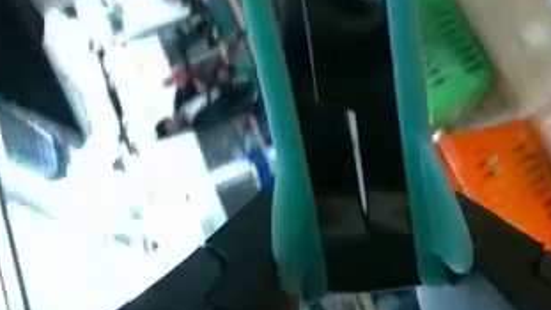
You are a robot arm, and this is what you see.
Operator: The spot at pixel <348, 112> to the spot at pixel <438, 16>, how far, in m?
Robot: ~0.299 metres
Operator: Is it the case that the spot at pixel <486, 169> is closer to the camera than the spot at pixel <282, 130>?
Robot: no
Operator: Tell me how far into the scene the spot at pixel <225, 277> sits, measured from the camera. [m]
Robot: Roughly 0.067 metres from the viewpoint.
